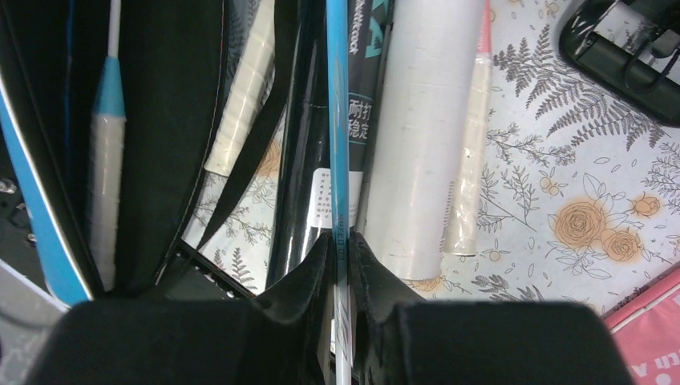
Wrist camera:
Operator: The shaft @ <337, 120> and the white tube @ <425, 136>: how much farther off is the second one? (in mm) Roughly is fine.
Robot: 114 mm
Operator: I'm trying to figure out if the dark tube @ <305, 177> or pixel <264, 239> is closer to the camera. Which?
Robot: The dark tube @ <305, 177>
Operator: What distance separates pixel <364, 193> from the camera? (in mm) Roughly is fine.
Robot: 280 mm
Operator: how far away is pixel <271, 142> from the camera in this shot
(in mm) Roughly is fine.
Robot: 314 mm
Operator: For this image, determine the depth of pixel <139, 191>. (in mm) Roughly is fine.
Robot: 324 mm
Operator: What is the true 3D distance from the dark tube @ <305, 177> to the shaft @ <337, 120>? (in mm) Roughly is fine.
Robot: 129 mm
